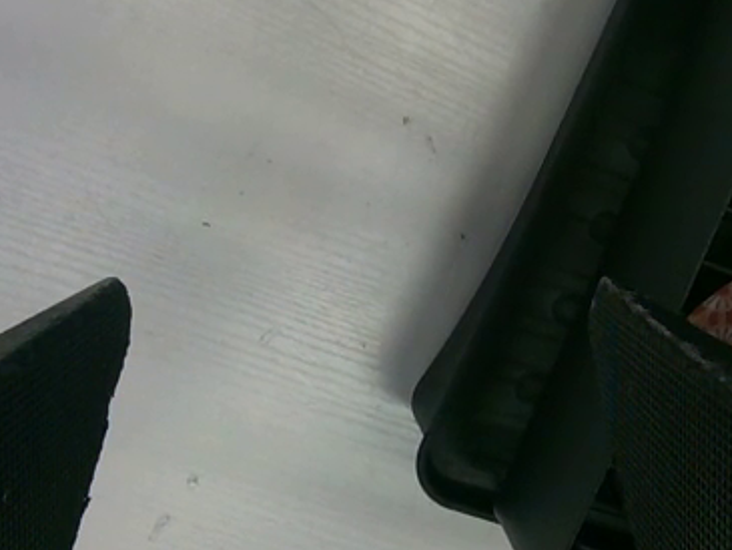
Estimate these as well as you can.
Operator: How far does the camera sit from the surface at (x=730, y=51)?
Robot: about 21.0 centimetres
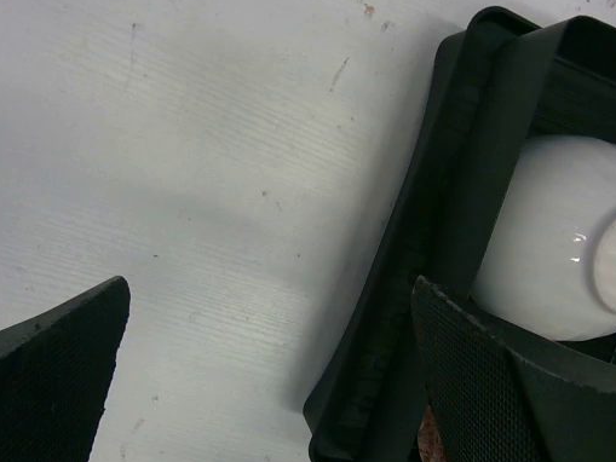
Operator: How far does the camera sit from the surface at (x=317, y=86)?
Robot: about 29.7 centimetres
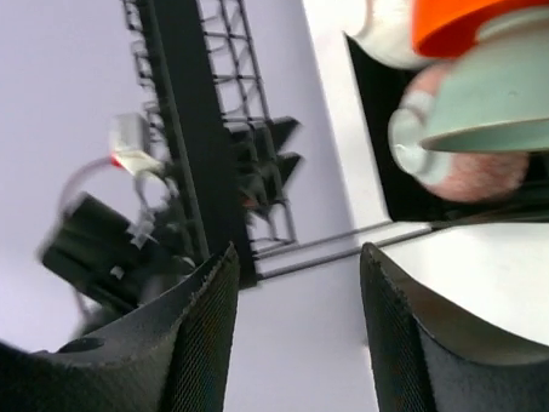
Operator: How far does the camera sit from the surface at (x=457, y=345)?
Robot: about 7.4 centimetres
